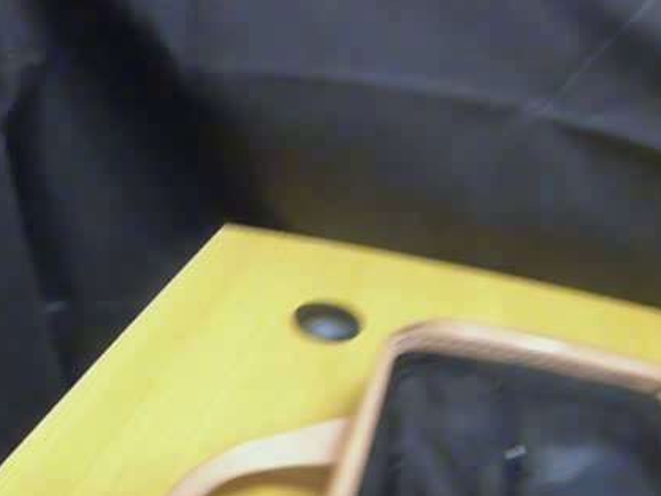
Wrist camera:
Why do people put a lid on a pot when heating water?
A lid keeps heat in, so the water boils sooner.
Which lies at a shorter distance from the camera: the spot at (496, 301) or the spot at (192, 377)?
spot at (192, 377)
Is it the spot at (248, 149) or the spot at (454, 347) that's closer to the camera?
spot at (454, 347)
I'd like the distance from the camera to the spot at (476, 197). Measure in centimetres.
44.2
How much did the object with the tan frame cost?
I can't tell its price from the photo.
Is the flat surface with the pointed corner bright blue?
No, it's yellow.
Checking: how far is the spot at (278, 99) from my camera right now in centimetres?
42.7
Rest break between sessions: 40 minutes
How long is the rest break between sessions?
The rest break is 40 minutes long.
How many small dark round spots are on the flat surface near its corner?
Just one.
